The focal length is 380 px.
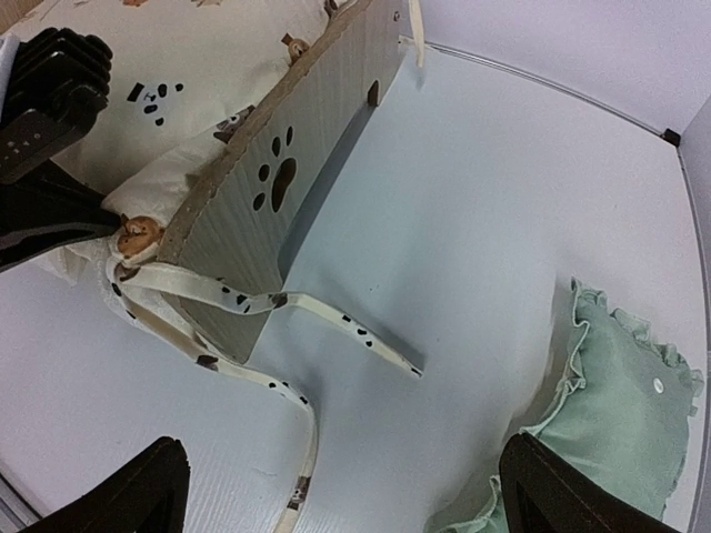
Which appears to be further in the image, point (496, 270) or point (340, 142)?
point (340, 142)

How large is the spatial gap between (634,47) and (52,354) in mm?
806

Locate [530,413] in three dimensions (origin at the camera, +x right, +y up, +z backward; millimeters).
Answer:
(141, -113, -258)

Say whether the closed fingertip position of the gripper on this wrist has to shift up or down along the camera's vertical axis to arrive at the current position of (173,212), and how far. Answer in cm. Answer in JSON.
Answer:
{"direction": "up", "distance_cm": 7.8}

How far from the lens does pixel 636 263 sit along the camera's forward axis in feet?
1.051

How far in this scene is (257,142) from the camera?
19.2 centimetres

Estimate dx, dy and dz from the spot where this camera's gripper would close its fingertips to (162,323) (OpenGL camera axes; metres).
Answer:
(-0.095, 0.023, -0.088)

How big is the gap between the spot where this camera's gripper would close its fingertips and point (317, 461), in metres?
0.175

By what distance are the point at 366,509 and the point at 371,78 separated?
0.373m

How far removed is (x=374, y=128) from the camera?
1.314ft

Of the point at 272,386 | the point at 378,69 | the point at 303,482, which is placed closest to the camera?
the point at 303,482

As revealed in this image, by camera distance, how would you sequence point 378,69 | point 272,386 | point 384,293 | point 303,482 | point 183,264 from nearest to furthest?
1. point 183,264
2. point 303,482
3. point 272,386
4. point 384,293
5. point 378,69

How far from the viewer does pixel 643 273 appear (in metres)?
0.314

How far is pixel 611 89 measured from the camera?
45.7cm

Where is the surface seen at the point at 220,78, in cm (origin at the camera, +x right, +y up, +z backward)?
(-7.1, 10.6, -18.8)

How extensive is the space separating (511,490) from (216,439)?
224 mm

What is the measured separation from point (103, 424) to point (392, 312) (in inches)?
10.11

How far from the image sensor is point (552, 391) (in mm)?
265

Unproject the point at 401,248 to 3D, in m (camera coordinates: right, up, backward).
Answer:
(0.046, 0.016, -0.327)

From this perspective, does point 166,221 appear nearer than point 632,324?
Yes

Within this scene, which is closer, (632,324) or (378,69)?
(632,324)

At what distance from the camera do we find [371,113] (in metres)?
0.412

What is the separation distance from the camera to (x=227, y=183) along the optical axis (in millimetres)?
179

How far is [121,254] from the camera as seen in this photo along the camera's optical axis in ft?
0.533

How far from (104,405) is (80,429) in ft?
0.111

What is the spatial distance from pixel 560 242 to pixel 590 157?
157 millimetres

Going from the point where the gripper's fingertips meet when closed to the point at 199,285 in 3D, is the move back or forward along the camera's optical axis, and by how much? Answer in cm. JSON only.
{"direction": "forward", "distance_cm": 7.0}
